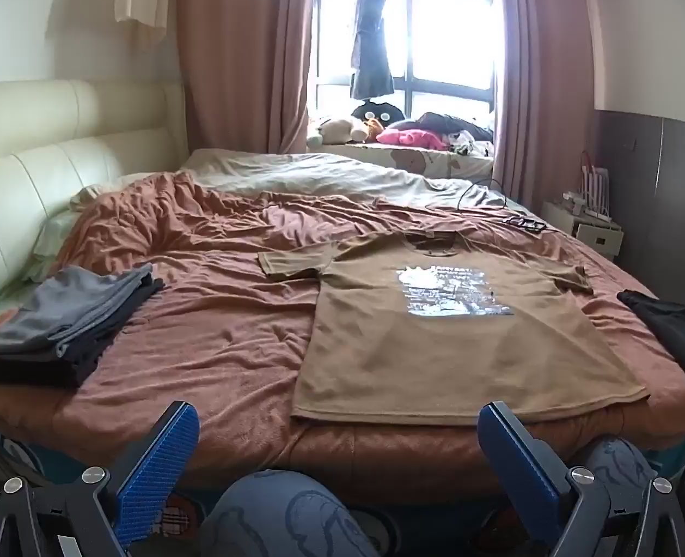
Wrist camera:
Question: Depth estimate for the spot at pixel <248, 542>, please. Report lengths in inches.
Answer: About 7.6 inches from the camera.

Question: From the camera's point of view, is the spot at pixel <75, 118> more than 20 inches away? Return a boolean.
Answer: True

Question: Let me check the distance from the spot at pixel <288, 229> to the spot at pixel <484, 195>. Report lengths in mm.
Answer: It comes to 974 millimeters.

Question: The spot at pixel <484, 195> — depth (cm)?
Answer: 142.2 centimeters or so.

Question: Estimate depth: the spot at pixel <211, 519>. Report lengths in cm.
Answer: I'd estimate 22.1 centimeters.

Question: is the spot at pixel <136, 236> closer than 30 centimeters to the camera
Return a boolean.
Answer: False

